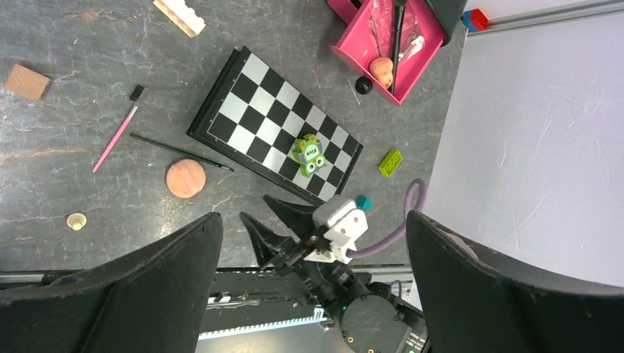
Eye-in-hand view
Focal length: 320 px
Estimate how far from the lens the point at [159, 115] is.
461 millimeters
Report the depth value at the point at [117, 87].
424 millimeters
Which is more close to camera, the point at [250, 231] or the point at [598, 268]?
The point at [250, 231]
I need the depth offset of the point at [540, 82] relative to the point at [182, 15], please.
359 millimeters
Tell me the distance from the viewpoint to the point at [54, 181].
402 millimeters
What's the as-the-crow-flies distance from the point at [117, 87] to the point at [250, 231]?
263 millimeters
